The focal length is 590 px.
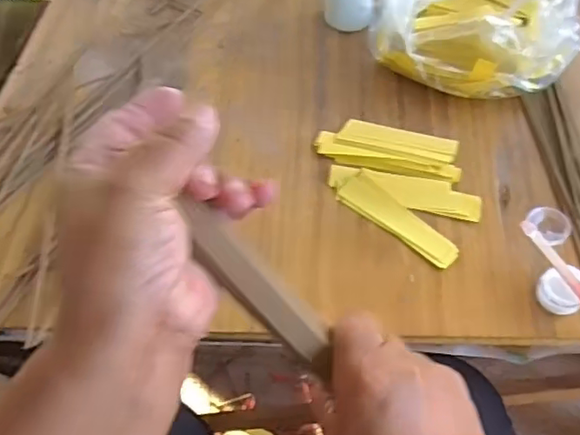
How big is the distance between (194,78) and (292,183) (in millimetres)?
174

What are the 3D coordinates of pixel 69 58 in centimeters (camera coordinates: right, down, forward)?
(-22.2, -16.3, 64.9)

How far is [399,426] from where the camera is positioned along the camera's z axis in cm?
24.1

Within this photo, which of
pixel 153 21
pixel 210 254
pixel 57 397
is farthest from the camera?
pixel 153 21

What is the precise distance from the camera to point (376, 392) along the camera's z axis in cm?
24.7

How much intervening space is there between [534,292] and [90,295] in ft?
1.169

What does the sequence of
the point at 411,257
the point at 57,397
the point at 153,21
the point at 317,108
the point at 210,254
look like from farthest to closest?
the point at 153,21
the point at 317,108
the point at 411,257
the point at 210,254
the point at 57,397

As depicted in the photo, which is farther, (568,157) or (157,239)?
(568,157)

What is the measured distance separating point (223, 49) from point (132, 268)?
48.0 cm

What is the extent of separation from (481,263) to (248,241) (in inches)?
7.82

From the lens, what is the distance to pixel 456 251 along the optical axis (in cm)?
48.7

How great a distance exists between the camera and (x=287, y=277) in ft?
1.595

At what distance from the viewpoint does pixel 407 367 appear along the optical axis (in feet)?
0.835

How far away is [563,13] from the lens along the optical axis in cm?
55.5

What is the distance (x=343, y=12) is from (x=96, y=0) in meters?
0.291

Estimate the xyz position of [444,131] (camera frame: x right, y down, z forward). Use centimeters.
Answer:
(15.6, -8.6, 57.1)

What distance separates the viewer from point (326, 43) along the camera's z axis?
0.670m

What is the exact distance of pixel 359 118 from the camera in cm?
59.3

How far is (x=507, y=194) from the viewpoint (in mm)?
520

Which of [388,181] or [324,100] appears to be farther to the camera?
[324,100]

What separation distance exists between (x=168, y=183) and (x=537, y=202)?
381 mm

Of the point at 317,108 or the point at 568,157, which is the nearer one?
the point at 568,157

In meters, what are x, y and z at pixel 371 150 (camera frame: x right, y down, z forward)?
(0.080, -0.064, 0.554)
